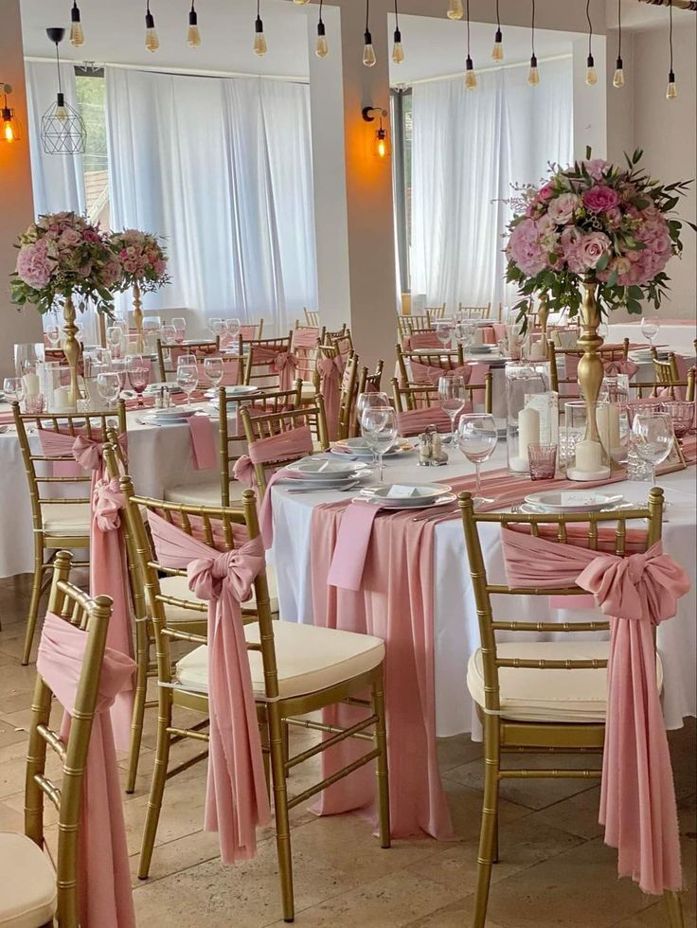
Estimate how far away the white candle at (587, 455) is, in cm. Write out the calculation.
Edges: (588, 439), (588, 472)
Physical span ~ 9.8 cm
Span in pixels = 472 - 439 = 33 px
Focal length ~ 1210 px
Depth = focal length * physical span / span in pixels = 1210 * 9.8 / 33 = 359.3 cm
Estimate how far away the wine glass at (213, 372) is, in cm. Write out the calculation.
Edges: (213, 356), (215, 388)
Physical span ~ 16.2 cm
Span in pixels = sqrt((215 - 213)**2 + (388 - 356)**2) = 32 px
Depth = focal length * physical span / span in pixels = 1210 * 16.2 / 32 = 612.6 cm
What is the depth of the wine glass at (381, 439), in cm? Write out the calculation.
Edges: (371, 406), (380, 482)
Physical span ~ 22.9 cm
Span in pixels = sqrt((380 - 371)**2 + (482 - 406)**2) = 77 px
Depth = focal length * physical span / span in pixels = 1210 * 22.9 / 77 = 359.9 cm
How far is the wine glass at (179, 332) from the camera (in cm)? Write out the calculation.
Edges: (179, 316), (179, 343)
Physical span ~ 20.2 cm
Span in pixels = 343 - 316 = 27 px
Depth = focal length * physical span / span in pixels = 1210 * 20.2 / 27 = 905.3 cm
